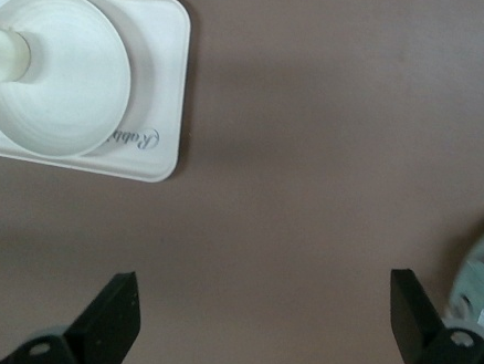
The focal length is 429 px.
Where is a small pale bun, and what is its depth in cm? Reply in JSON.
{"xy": [2, 54], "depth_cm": 48.7}
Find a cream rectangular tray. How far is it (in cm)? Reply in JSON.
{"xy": [163, 87], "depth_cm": 50.6}
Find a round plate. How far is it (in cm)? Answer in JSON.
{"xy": [69, 92], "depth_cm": 52.0}
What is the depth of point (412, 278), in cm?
13.8
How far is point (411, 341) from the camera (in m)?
0.121
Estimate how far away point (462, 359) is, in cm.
9.7
